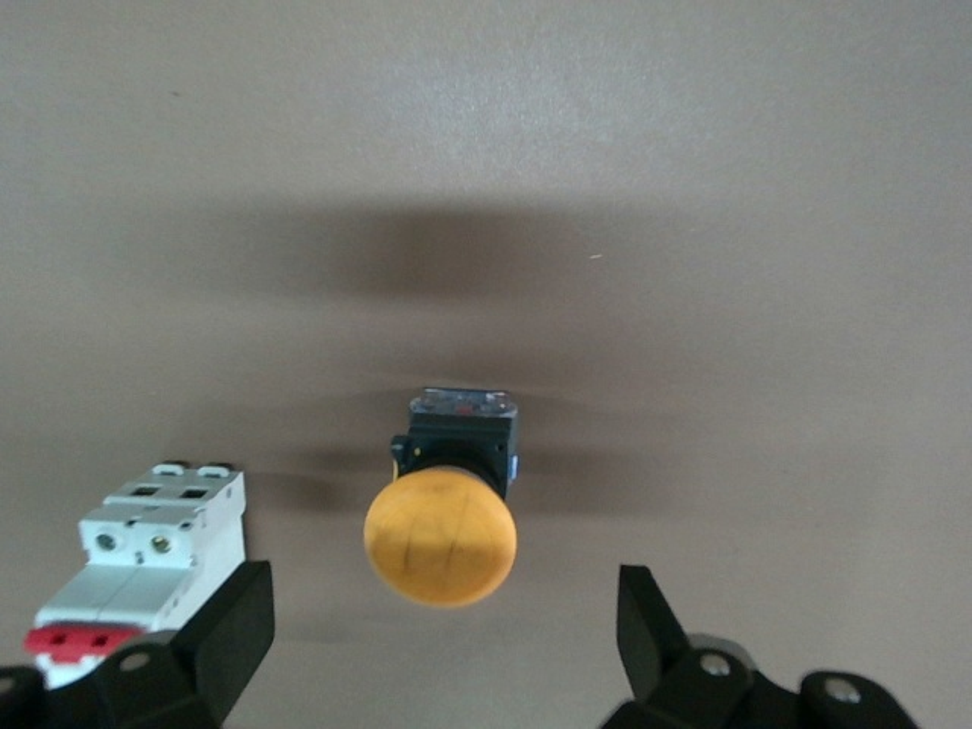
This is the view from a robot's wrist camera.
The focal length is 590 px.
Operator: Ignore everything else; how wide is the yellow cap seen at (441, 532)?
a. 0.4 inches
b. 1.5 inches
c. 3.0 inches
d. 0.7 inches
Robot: b
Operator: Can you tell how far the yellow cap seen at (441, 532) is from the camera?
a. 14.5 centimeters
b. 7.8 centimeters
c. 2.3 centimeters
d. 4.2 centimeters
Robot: a
